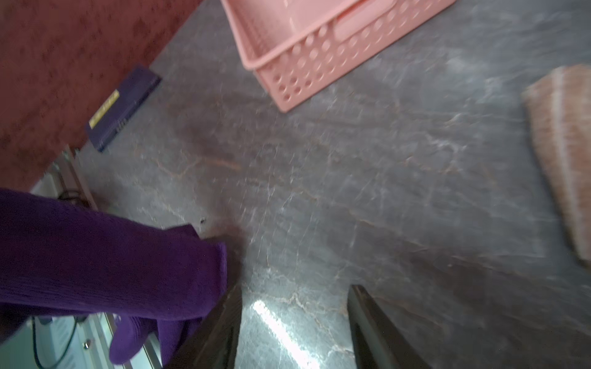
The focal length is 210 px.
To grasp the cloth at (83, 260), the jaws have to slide left.
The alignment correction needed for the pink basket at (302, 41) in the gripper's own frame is 0.9 cm right and 11.3 cm up.
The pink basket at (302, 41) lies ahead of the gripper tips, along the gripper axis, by 18.6 cm.
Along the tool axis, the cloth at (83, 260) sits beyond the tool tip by 3.2 cm.
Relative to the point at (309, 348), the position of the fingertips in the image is higher.
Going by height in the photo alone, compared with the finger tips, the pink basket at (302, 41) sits higher.
